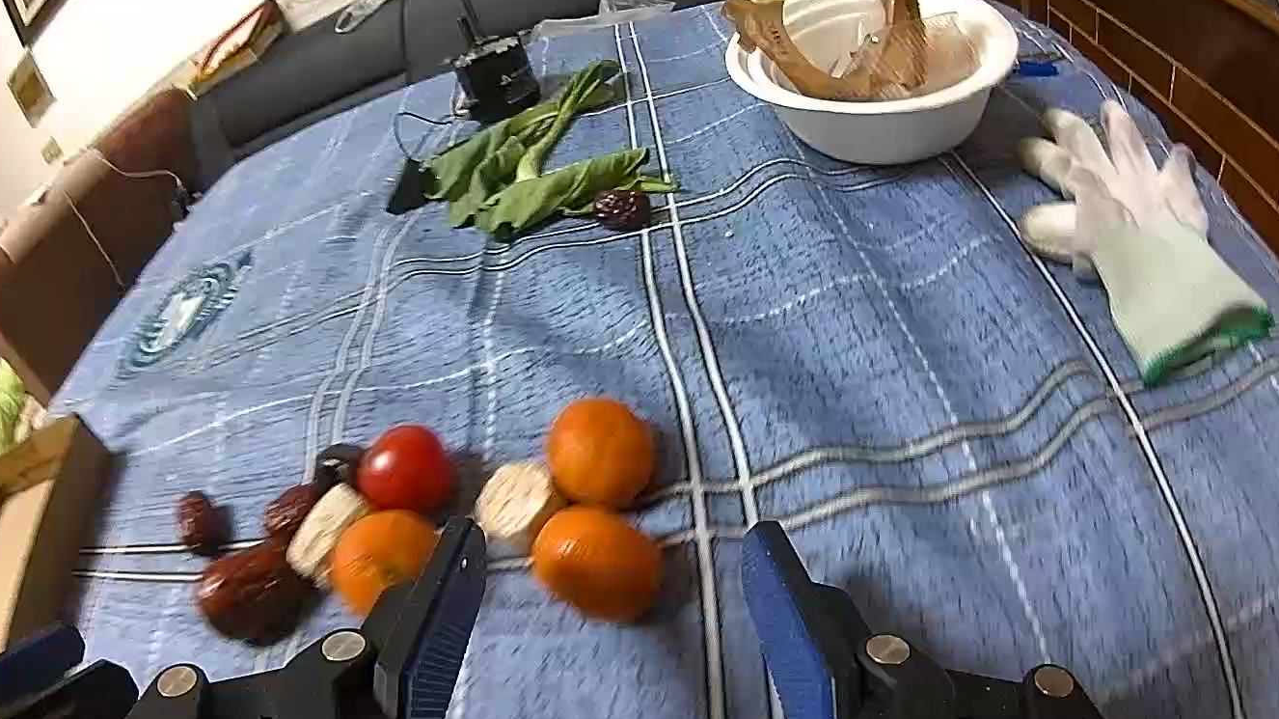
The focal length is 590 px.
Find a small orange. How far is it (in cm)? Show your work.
Location: (595, 558)
Opposite edges: (542, 529), (655, 597)
Span in the image = √((655 − 542)² + (597 − 529)²) = 132 px
True span ≈ 3.3 cm
Depth = focal length × true span ÷ span in the image = 590 × 3.3 ÷ 132 = 14.8 cm
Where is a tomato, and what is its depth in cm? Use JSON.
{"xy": [407, 471], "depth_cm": 18.1}
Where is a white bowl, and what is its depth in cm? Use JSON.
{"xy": [884, 131], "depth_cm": 21.9}
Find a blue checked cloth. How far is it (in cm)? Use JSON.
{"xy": [847, 353], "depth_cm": 18.8}
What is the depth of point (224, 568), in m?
0.168
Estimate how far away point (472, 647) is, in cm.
15.7
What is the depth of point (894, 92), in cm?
22.8
